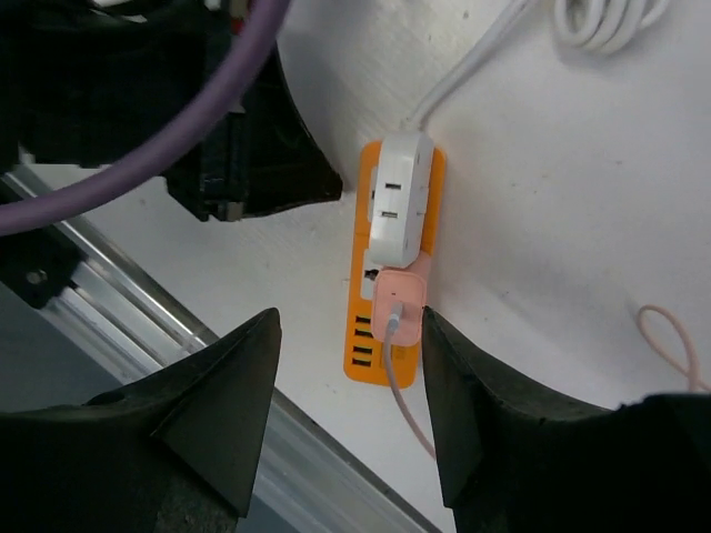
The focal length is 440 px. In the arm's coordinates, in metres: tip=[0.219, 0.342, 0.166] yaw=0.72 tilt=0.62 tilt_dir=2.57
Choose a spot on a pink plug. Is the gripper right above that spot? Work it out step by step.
Pink plug: at (403, 285)
Spot straight below the gripper: (381, 266)
Error right in the image ~ 0.009 m
Error up in the image ~ -0.014 m
Image right, in the arm's axes = (cos(yaw), sin(yaw)) = (cos(0.72), sin(0.72)) = (0.752, 0.659)
Image up, in the arm's axes = (-sin(yaw), cos(yaw)) = (-0.659, 0.752)
Move = error right * image right + error up * image up = 0.009 * (0.752, 0.659) + (-0.014) * (-0.659, 0.752) = (0.016, -0.005) m
Goal = tip + move = (0.219, 0.342) + (0.016, -0.005) = (0.235, 0.337) m
Length of the move = sqrt(0.016**2 + (-0.005)**2) = 0.017 m
Lined up (within 0.02 m)? 0.017 < 0.02, so yes
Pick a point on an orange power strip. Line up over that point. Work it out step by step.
Orange power strip: at (363, 365)
Spot straight below the gripper: (381, 266)
Error right in the image ~ -0.023 m
Error up in the image ~ -0.088 m
Image right, in the arm's axes = (cos(yaw), sin(yaw)) = (cos(0.72), sin(0.72)) = (0.752, 0.659)
Image up, in the arm's axes = (-sin(yaw), cos(yaw)) = (-0.659, 0.752)
Move = error right * image right + error up * image up = -0.023 * (0.752, 0.659) + (-0.088) * (-0.659, 0.752) = (0.041, -0.081) m
Goal = tip + move = (0.219, 0.342) + (0.041, -0.081) = (0.260, 0.261) m
Length of the move = sqrt(0.041**2 + (-0.081)**2) = 0.091 m
Lined up already (within 0.02 m)? 0.091 >= 0.02, so no
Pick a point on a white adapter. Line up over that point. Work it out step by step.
White adapter: at (406, 150)
Spot straight below the gripper: (381, 266)
Error right in the image ~ 0.010 m
Error up in the image ~ 0.054 m
Image right, in the arm's axes = (cos(yaw), sin(yaw)) = (cos(0.72), sin(0.72)) = (0.752, 0.659)
Image up, in the arm's axes = (-sin(yaw), cos(yaw)) = (-0.659, 0.752)
Move = error right * image right + error up * image up = 0.010 * (0.752, 0.659) + 0.054 * (-0.659, 0.752) = (-0.028, 0.047) m
Goal = tip + move = (0.219, 0.342) + (-0.028, 0.047) = (0.191, 0.389) m
Length of the move = sqrt((-0.028)**2 + 0.047**2) = 0.055 m
Lined up already (within 0.02 m)? 0.055 >= 0.02, so no
